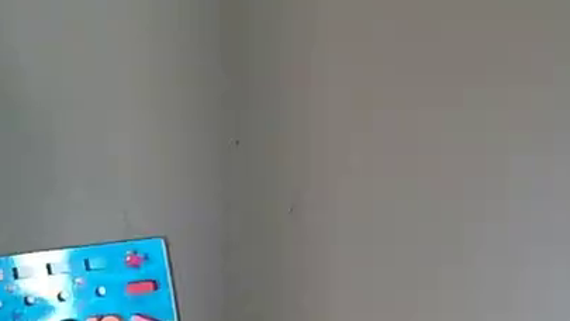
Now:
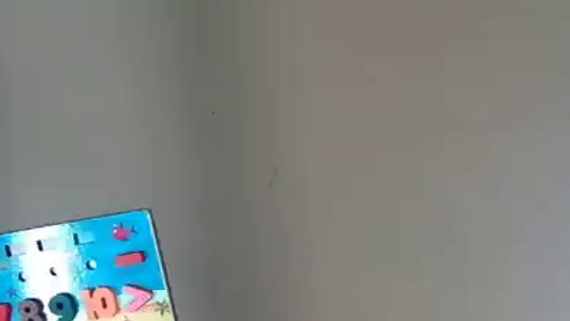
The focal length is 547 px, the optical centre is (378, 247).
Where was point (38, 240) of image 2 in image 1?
[48, 263]
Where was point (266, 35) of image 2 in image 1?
[296, 68]
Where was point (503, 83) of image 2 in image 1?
[533, 128]
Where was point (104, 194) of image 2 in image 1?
[119, 220]
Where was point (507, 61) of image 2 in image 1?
[538, 106]
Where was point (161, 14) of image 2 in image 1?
[190, 41]
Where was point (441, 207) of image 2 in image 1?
[464, 250]
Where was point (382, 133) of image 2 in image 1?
[408, 171]
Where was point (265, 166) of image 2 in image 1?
[286, 200]
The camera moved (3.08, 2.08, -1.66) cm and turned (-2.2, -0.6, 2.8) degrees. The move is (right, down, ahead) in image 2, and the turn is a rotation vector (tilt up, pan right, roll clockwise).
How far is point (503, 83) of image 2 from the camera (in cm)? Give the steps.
In image 1: (533, 128)
Lens distortion: small
Corrected for the turn = (533, 128) rotated by (2.2, 0.6, -2.8) degrees = (534, 98)
Shift in x = 534 - 503 = 31 px
Pixels from centre = 534 - 378 = 156 px
Depth = (focal length × move right - pixels from centre × move ahead) / shift = (547 × 3.08 - 156 × (-1.66)) / 31 = (1684.76 - (-258.96)) / 31 = 1943.72 / 31 = 62.7 cm
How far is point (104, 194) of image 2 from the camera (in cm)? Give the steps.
In image 1: (119, 220)
Lens distortion: small
Corrected for the turn = (119, 220) rotated by (2.2, 0.6, -2.8) degrees = (124, 212)
Shift in x = 124 - 104 = 20 px
Pixels from centre = 124 - 378 = -254 px
Depth = (focal length × move right - pixels from centre × move ahead) / shift = (547 × 3.08 - (-254) × (-1.66)) / 20 = (1684.76 - 421.64) / 20 = 1263.12 / 20 = 63.2 cm
